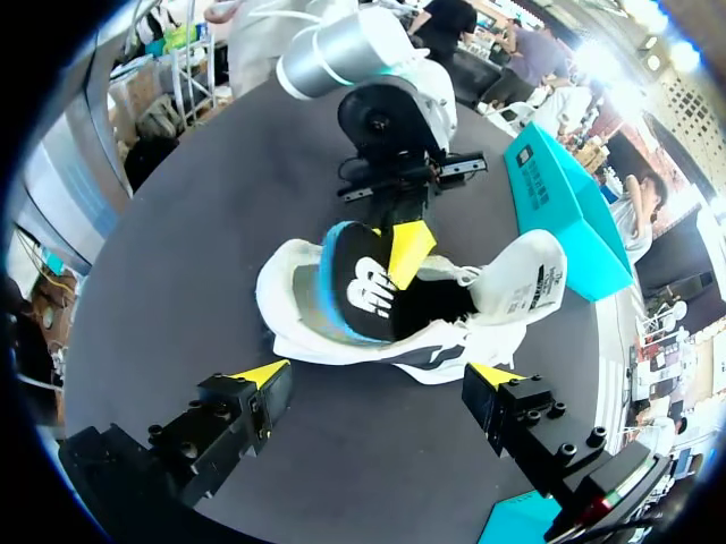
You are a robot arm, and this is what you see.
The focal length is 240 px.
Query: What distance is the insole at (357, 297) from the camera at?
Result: About 11.6 centimeters
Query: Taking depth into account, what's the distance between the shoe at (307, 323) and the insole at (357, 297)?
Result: About 4.7 centimeters
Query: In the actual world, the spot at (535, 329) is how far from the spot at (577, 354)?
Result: About 16.4 centimeters
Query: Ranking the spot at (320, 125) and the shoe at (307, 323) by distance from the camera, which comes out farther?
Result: The spot at (320, 125)
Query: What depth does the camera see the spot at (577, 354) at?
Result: About 33.9 centimeters
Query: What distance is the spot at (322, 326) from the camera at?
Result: About 14.7 centimeters
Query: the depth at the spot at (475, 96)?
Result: About 126.3 centimeters
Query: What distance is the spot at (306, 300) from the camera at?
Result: About 14.0 centimeters
